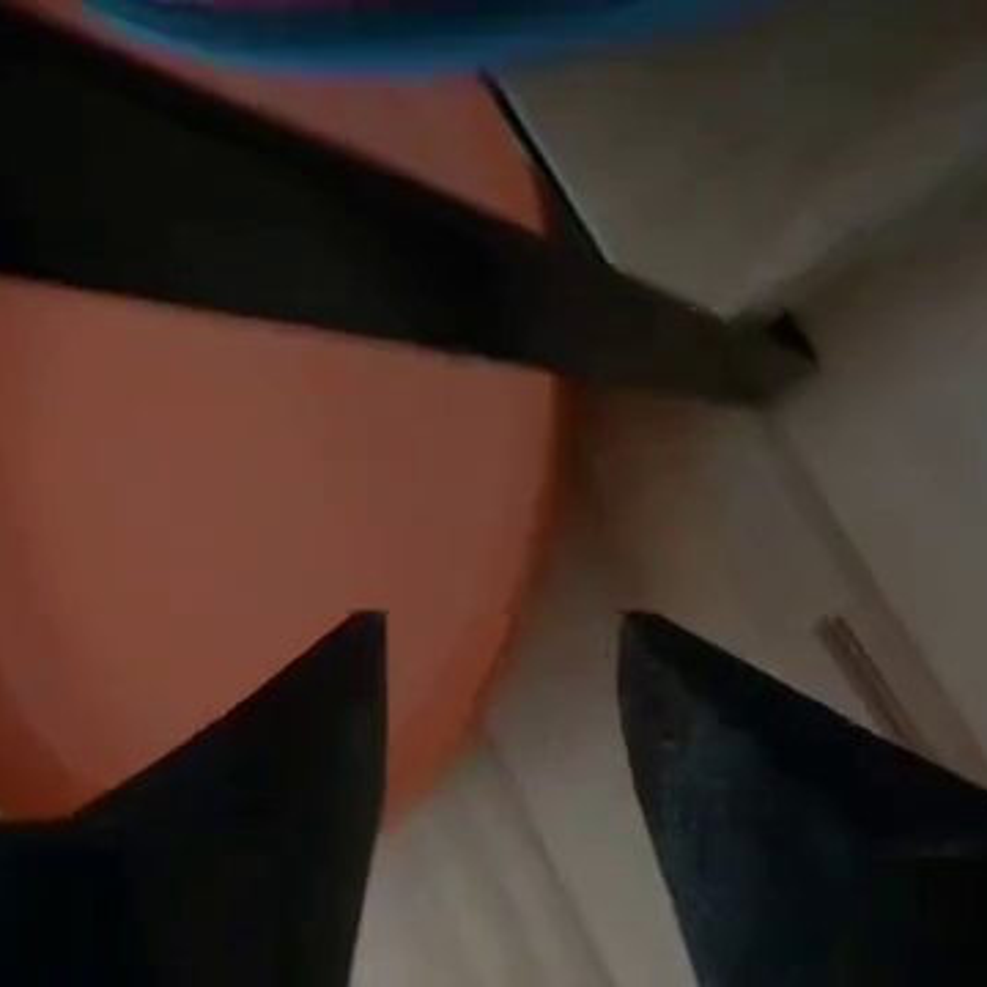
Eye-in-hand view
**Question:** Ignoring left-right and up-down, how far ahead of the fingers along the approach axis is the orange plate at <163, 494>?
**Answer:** About 7.4 cm, forward only.

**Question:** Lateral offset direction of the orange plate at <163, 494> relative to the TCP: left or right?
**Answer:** Hmm, left.

